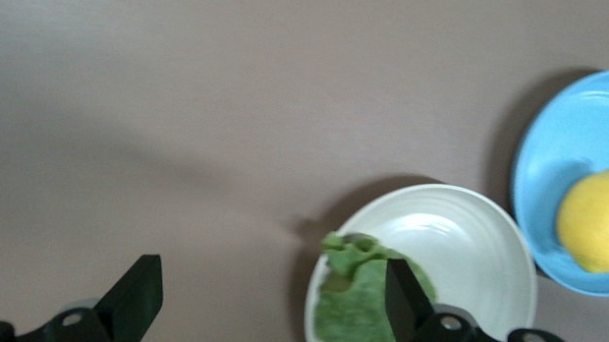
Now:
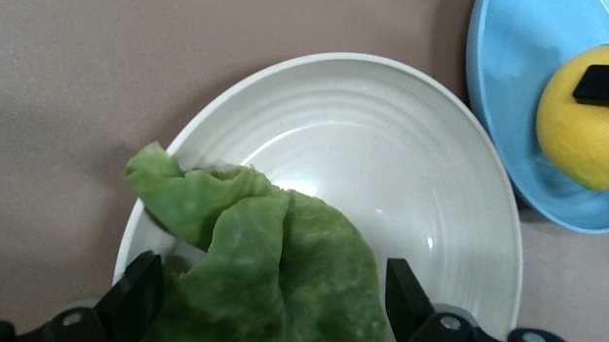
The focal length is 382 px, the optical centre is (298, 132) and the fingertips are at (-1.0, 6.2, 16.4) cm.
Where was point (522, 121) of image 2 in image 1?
[547, 212]
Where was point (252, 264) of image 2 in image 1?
[371, 291]
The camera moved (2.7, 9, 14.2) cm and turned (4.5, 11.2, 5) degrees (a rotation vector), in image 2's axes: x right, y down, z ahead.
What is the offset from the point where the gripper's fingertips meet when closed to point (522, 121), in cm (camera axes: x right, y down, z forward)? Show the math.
In image 1: (547, 212)
Lens distortion: small
Without the rotation = (547, 212) rotated by (-4.5, -11.2, -5) degrees = (461, 217)
Parallax in y = 217 - 121 = 96 px
Pixels from centre = 217 - 132 = 85 px
Depth = (focal length × move down - pixels from centre × move ahead) / parallax = (382 × 9 - 85 × 14.2) / 96 = (3438 - 1207) / 96 = 2231 / 96 = 23.2 cm
Right of the camera = (x - centre x) × depth / focal length = (522 - 298) × 23.2 / 382 = 13.6 cm
Down from the camera = (y - centre y) × depth / focal length = (121 - 132) × 23.2 / 382 = -0.7 cm
From the fingertips = (right, down, depth) - fingertips = (13.6, -0.7, 23.2) - (-1.0, 6.2, 16.4) = (14.6, -6.9, 6.8) cm
Between the fingers? no
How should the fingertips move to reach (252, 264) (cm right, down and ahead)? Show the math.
In image 1: (371, 291)
Lens distortion: small
Without the rotation = (371, 291) rotated by (-4.5, -11.2, -5) degrees = (312, 320)
Parallax in x = 312 - 252 = 60 px
Pixels from centre = 312 - 298 = 14 px
Depth = (focal length × move right - pixels from centre × move ahead) / parallax = (382 × 2.7 - 14 × 14.2) / 60 = (1031.4 - 198.8) / 60 = 832.6 / 60 = 13.9 cm
Right of the camera = (x - centre x) × depth / focal length = (252 - 298) × 13.9 / 382 = -1.7 cm
Down from the camera = (y - centre y) × depth / focal length = (264 - 132) × 13.9 / 382 = 4.8 cm
From the fingertips = (right, down, depth) - fingertips = (-1.7, 4.8, 13.9) - (-1.0, 6.2, 16.4) = (-0.7, -1.4, -2.5) cm
Between the fingers? maybe
